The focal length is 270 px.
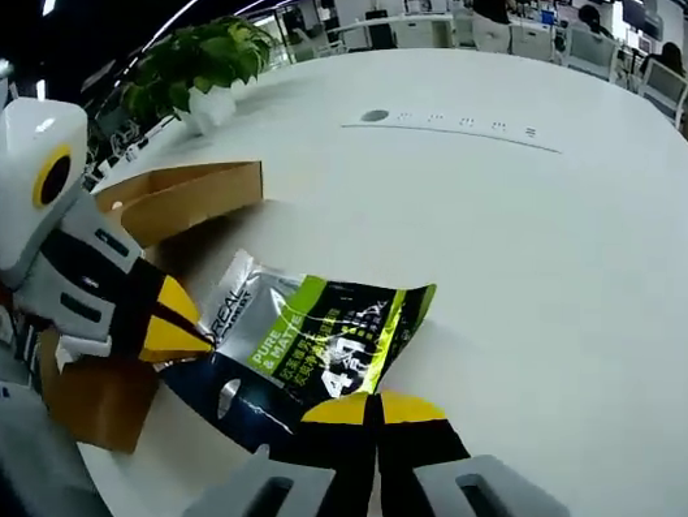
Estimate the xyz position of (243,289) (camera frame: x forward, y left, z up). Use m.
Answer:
(0.189, 0.073, -0.022)

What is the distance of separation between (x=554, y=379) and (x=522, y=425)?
0.034 meters

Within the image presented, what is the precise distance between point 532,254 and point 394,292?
0.357ft

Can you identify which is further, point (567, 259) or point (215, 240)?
point (215, 240)

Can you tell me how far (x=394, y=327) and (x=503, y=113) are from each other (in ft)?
1.123

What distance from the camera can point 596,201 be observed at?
0.174 m

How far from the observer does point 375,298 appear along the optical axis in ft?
0.524

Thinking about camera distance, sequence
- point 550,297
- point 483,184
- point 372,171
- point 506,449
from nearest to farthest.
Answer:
point 506,449
point 550,297
point 483,184
point 372,171

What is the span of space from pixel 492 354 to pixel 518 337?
0.80 inches

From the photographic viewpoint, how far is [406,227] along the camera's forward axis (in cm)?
21.1

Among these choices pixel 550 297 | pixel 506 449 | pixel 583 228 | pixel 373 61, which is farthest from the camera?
pixel 373 61

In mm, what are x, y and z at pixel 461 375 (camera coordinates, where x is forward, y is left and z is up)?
(134, -65, -66)

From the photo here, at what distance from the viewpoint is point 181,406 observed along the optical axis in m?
0.165

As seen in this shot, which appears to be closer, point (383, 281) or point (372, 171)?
point (383, 281)

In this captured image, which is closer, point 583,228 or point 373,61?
point 583,228

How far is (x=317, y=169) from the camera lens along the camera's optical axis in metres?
0.296

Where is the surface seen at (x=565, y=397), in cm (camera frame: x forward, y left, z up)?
(10.3, -12.4, -7.9)

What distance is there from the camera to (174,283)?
0.146m

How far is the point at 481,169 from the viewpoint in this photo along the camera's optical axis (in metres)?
0.231

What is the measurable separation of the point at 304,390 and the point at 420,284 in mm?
99

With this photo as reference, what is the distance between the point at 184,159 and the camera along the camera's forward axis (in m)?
0.499

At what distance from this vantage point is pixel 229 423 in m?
0.127

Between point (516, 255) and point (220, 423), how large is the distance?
22.4cm
